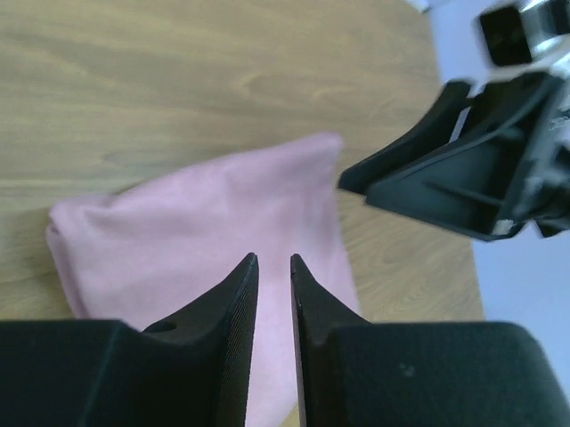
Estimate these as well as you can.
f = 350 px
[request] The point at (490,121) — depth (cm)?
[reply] Roughly 19.8 cm.
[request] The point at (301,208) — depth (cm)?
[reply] Roughly 35.3 cm.
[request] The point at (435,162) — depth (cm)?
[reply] Roughly 19.8 cm.
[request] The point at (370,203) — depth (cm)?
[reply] Roughly 19.9 cm.
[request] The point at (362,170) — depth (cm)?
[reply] Roughly 24.0 cm.
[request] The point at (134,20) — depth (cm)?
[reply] Roughly 25.5 cm.
